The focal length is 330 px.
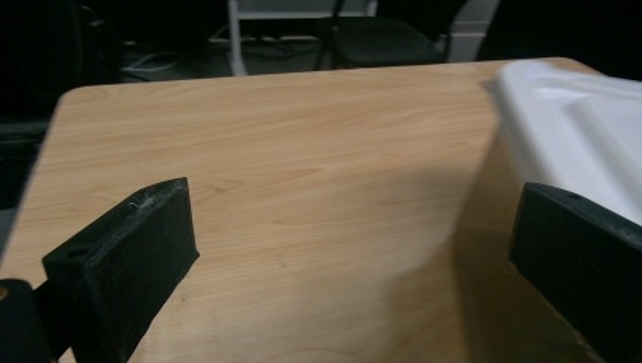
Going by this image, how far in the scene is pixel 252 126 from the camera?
35.2 centimetres

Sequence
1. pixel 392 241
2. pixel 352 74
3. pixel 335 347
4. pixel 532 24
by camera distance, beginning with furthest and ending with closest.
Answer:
pixel 532 24, pixel 352 74, pixel 392 241, pixel 335 347

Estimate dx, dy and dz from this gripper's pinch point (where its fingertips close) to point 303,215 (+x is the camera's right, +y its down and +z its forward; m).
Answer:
(-0.024, 0.020, 0.154)

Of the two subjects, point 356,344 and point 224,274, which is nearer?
point 356,344

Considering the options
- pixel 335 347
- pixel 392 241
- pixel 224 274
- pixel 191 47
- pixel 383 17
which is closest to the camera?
pixel 335 347

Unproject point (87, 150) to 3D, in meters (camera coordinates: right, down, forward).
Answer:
(-0.215, -0.029, 0.300)

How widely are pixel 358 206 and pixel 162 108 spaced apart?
0.244 metres

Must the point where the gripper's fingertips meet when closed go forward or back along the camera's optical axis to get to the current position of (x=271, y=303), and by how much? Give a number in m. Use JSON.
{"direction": "forward", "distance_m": 0.099}

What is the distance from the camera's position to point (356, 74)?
468 millimetres

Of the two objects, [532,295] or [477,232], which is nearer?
[532,295]

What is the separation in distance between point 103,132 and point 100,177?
69mm

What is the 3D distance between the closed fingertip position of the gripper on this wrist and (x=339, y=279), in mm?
131

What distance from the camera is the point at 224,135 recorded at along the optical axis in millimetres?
335

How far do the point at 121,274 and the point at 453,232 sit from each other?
0.844ft

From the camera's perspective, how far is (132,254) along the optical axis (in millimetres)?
66

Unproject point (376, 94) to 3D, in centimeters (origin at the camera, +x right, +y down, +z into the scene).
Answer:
(7.2, -11.4, 42.9)

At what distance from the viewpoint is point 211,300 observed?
8.24 inches

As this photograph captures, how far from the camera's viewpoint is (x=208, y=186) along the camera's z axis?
28.0 centimetres

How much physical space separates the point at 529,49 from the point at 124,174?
115.8 centimetres

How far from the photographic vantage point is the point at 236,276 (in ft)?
0.733

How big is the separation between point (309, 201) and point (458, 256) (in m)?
0.125

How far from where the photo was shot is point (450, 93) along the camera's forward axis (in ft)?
1.489

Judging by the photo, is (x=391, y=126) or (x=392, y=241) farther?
(x=391, y=126)

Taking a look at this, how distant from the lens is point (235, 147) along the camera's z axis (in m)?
0.322

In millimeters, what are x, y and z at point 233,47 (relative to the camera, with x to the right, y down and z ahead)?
(-460, -709, 1727)

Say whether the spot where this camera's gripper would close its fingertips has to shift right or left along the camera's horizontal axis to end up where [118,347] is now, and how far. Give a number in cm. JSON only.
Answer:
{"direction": "left", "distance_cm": 4.8}

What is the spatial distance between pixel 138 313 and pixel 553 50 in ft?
3.901
